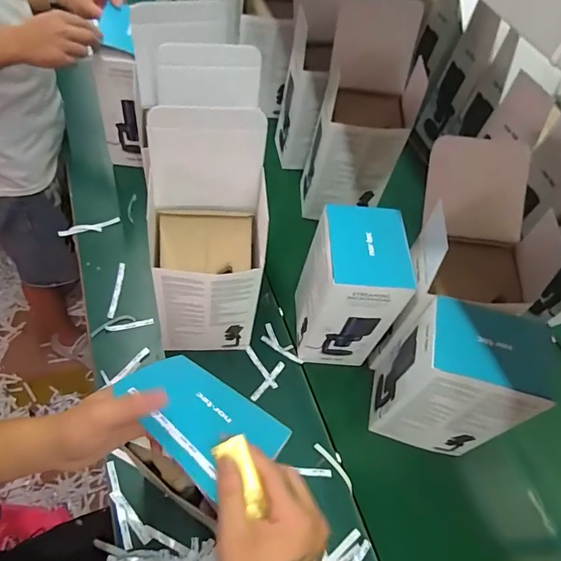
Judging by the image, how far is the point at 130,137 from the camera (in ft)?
3.126

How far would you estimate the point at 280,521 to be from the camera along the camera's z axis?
11.64 inches

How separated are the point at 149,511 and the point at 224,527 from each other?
35.3 centimetres

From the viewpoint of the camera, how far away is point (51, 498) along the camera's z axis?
1.171 metres

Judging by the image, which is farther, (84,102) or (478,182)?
(84,102)

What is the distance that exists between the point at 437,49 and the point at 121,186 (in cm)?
84.1

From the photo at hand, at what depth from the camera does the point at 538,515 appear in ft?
4.568

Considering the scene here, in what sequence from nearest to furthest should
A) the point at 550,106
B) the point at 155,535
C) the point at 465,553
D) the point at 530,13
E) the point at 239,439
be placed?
1. the point at 530,13
2. the point at 239,439
3. the point at 155,535
4. the point at 550,106
5. the point at 465,553

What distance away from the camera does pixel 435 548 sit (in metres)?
1.003

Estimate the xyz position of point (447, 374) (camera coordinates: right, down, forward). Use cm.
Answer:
(20.0, 11.8, 54.4)

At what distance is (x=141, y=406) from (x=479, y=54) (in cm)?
100.7

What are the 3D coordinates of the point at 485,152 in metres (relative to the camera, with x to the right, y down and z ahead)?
(0.282, -0.174, 0.674)

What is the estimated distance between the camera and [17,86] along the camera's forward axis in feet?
2.721

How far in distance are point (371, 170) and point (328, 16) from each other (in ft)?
1.134

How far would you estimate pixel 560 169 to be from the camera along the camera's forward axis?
789mm

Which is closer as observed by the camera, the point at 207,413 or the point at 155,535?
the point at 207,413

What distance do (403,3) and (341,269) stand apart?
51.2 centimetres

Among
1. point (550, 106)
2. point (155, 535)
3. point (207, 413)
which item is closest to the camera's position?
point (207, 413)

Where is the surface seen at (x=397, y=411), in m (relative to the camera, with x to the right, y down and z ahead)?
(0.168, 0.193, 0.634)

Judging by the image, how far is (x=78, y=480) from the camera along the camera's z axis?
1222 mm

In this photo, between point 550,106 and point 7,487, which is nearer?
point 550,106

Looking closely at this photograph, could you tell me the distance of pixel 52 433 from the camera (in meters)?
0.319

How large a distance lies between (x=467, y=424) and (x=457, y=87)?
0.801m
